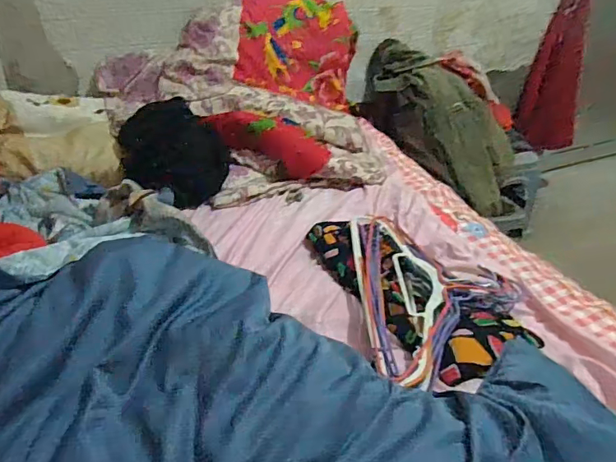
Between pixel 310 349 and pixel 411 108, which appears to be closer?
pixel 310 349

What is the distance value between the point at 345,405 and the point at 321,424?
0.119 feet

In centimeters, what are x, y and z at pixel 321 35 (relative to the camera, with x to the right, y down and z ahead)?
(3.0, -54.7, 135.6)

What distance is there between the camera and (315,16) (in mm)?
1360

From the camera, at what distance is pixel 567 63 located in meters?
2.07

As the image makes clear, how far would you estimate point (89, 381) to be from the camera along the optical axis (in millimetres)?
535

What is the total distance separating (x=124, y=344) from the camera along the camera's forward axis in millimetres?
579

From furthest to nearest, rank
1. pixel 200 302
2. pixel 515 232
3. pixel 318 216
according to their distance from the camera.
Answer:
1. pixel 515 232
2. pixel 318 216
3. pixel 200 302

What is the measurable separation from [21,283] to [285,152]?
67.9 cm

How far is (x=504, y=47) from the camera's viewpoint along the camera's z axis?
6.391ft

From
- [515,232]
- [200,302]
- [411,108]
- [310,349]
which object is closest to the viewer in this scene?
[310,349]

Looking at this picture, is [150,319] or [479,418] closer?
[479,418]

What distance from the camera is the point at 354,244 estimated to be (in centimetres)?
88.9

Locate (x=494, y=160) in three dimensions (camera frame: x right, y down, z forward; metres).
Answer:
(0.621, -0.235, 1.688)

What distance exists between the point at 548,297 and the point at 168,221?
2.199ft

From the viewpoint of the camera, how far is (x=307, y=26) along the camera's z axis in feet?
4.43

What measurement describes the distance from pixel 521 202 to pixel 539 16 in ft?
2.40

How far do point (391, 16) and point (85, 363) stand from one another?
5.053ft

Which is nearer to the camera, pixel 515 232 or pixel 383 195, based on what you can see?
pixel 383 195

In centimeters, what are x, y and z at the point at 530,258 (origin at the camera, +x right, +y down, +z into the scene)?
(42.5, 5.5, 96.9)

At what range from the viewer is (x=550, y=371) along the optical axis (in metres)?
0.66

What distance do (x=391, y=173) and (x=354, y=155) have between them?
105 millimetres

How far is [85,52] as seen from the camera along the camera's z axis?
133.5 cm
